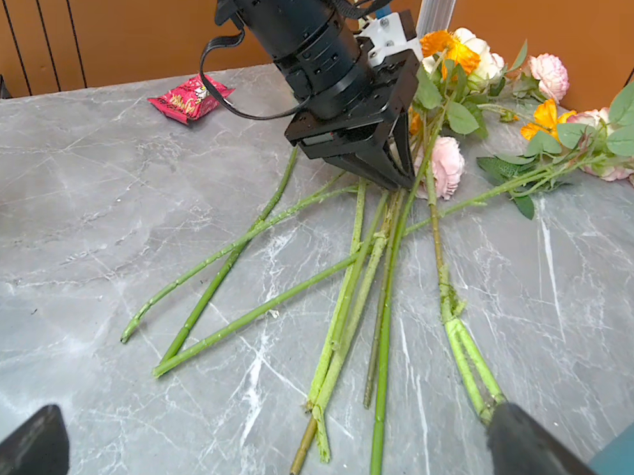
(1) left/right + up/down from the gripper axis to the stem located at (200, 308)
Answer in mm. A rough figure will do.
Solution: left: 52 millimeters; down: 126 millimeters
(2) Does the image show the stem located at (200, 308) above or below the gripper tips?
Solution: above
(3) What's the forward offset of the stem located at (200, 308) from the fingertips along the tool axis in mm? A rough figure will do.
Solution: ~173 millimeters
